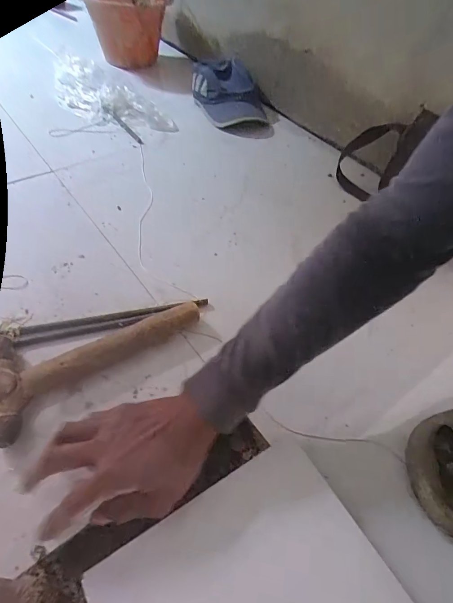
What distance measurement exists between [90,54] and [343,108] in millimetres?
848

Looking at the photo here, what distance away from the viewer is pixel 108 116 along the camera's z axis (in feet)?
2.814

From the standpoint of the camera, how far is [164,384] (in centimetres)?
44.8

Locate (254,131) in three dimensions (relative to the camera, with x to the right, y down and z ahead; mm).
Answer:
(68, -419, 878)

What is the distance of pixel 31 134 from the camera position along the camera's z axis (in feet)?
2.579

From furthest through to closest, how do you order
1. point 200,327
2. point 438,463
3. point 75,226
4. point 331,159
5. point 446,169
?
point 331,159, point 75,226, point 200,327, point 438,463, point 446,169

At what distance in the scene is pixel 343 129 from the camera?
79.5 cm

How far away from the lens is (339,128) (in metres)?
0.793

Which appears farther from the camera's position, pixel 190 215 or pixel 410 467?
pixel 190 215

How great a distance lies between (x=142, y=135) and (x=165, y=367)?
614mm

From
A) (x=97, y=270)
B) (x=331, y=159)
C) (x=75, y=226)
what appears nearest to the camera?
(x=97, y=270)

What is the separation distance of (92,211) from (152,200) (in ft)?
0.366

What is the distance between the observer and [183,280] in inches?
21.93

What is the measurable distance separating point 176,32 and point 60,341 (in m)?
1.132

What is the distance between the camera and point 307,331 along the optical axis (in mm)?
343

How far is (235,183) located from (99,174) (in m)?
0.281

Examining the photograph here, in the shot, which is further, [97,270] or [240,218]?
[240,218]

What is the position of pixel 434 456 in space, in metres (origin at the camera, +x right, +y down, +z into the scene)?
(0.228, 0.169, 0.391)

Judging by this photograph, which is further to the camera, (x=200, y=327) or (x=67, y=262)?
(x=67, y=262)

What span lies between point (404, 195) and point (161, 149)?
0.654 meters

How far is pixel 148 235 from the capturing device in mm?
611

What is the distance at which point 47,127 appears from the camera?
0.831 metres

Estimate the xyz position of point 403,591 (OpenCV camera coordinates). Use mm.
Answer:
(162, 267, 328)
